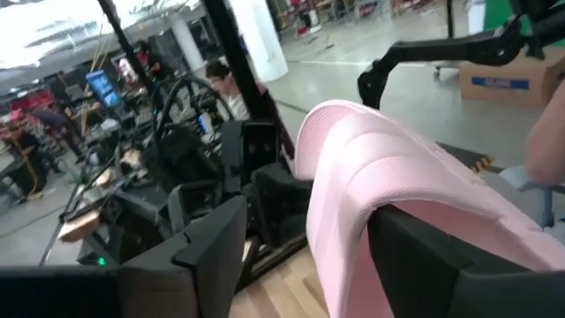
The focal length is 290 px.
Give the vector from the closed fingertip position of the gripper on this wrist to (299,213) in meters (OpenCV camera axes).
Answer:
(0.001, 0.018, 0.095)

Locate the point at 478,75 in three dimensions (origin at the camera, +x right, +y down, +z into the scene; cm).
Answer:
(201.7, -89.1, 293.5)

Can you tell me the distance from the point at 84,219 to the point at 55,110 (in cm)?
390.6

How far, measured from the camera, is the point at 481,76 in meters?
2.91

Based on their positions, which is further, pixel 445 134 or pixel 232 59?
pixel 445 134

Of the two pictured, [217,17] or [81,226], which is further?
[81,226]

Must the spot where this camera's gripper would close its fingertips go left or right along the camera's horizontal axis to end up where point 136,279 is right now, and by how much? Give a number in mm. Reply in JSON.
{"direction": "left", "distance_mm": 32}

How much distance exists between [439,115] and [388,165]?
347.6 cm

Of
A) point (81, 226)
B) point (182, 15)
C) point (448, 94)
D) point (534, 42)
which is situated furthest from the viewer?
point (182, 15)

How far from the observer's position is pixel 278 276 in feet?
2.59

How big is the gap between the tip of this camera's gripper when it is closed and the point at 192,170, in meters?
0.24

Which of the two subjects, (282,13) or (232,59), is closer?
(232,59)

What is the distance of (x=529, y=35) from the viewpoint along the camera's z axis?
516mm

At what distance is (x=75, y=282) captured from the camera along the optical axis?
0.112 ft

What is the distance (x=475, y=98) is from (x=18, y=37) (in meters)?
6.07

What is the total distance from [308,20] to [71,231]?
237.20 inches

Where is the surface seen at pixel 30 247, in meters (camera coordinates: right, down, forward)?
(-3.053, 1.037, 3.411)

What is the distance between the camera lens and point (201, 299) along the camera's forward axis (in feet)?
0.21

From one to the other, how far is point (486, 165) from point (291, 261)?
6.926 ft

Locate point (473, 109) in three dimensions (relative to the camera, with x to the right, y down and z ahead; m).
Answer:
(1.992, -0.552, 2.984)

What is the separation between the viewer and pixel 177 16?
486.2cm

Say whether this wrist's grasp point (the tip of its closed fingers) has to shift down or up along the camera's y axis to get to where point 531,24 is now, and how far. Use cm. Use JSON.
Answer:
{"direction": "up", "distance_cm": 26.6}

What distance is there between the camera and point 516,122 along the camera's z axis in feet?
8.34

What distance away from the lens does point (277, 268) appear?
32.13 inches

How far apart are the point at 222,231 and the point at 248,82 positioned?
56.7 cm

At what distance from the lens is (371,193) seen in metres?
0.10

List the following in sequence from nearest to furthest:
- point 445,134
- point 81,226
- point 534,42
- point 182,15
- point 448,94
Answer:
point 534,42 → point 81,226 → point 445,134 → point 448,94 → point 182,15
